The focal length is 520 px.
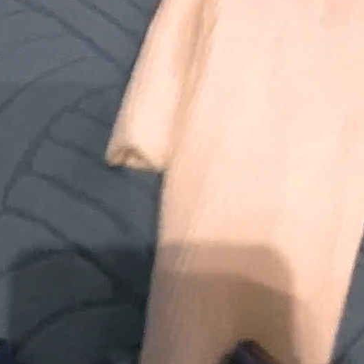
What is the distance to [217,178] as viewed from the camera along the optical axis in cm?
18.6

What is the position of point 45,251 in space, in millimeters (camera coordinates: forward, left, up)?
(175, 48, -24)

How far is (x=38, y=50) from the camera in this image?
221 mm

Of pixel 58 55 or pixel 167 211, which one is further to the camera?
pixel 58 55

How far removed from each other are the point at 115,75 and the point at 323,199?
0.102 m

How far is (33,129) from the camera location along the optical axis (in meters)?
0.199

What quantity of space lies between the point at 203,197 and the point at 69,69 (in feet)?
0.284

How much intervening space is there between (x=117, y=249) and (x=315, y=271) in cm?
7.2

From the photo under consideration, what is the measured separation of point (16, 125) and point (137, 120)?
1.92 inches

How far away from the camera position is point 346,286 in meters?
0.183

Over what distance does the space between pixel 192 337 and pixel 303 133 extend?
0.322ft

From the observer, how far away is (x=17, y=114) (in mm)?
201

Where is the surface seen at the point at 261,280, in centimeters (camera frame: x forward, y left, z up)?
(17.2, -2.7, -3.3)

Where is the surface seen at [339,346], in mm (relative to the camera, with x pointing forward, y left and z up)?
(177, -59, -59)

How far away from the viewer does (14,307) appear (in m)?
0.162

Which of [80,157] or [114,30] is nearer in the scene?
[80,157]

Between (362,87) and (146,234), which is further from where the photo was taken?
(362,87)

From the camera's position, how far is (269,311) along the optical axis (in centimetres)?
16.9

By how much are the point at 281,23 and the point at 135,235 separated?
0.426 ft

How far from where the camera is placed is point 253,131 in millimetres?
202

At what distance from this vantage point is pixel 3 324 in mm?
159
